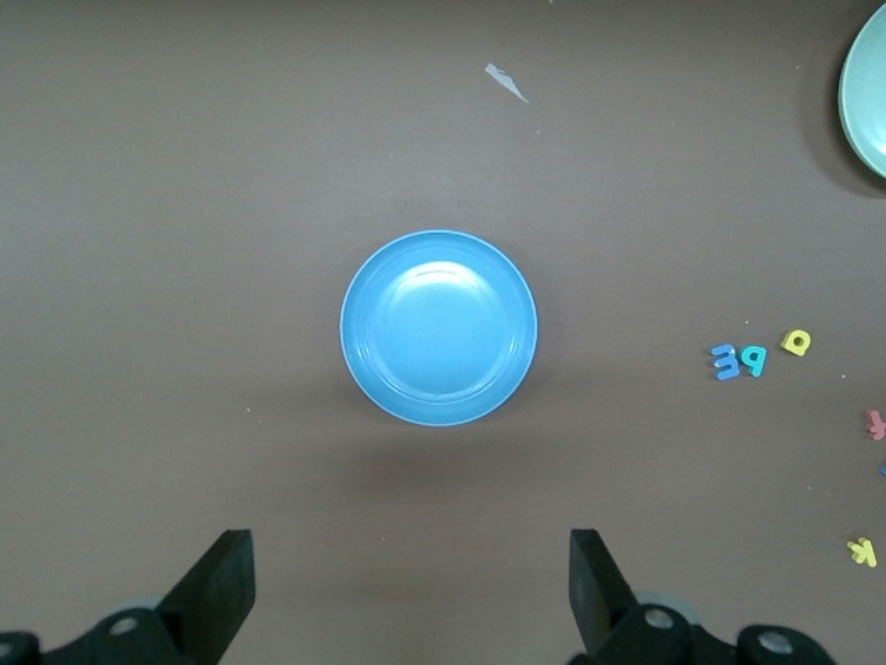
Edge to edge, the blue plate near (438,311) spans 0.20 m.
The blue plate near (438,311) has a depth from the camera of 0.55 m.
